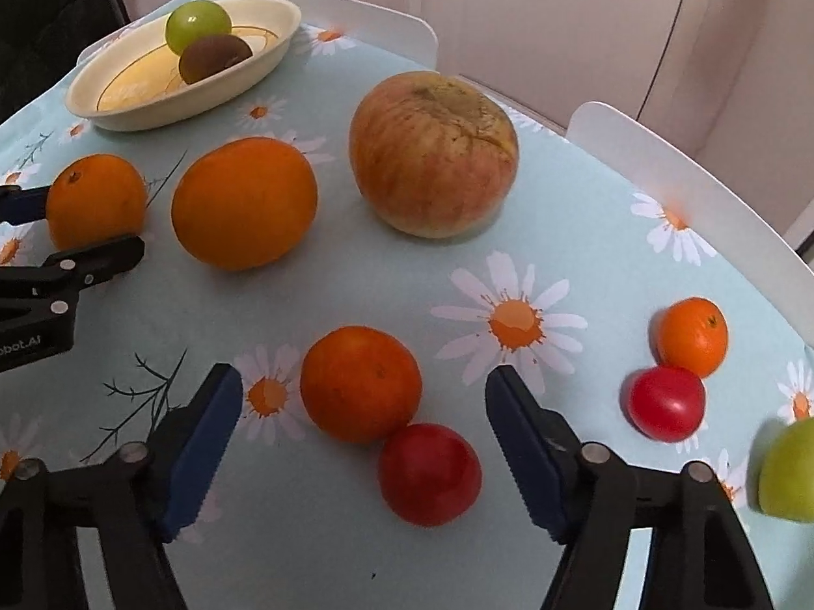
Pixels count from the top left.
Input: Which side of the green apple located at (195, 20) is the inner side, facing the smaller orange located at (690, 340), in the image, left or right?
Output: right
Input: Moving straight from the camera at a steady speed, which of the kiwi or the small orange located at (361, 381) would be reached later?
Output: the kiwi
Input: In a Ken Burns effect going from the green apple to the smaller orange located at (690, 340), does the view drift right or left?
Output: right
Input: Imagine wiping the image blank with a sideways stroke beginning at the right border. Does the kiwi vanish ahead of the centre point?
Output: no
Input: If the camera moved only as far as the green apple is away, would it still fall short of the smaller orange located at (690, 340)?
Output: no
Input: To move the kiwi farther from the frame's centre, would a left or right pan of the camera help?
Output: right
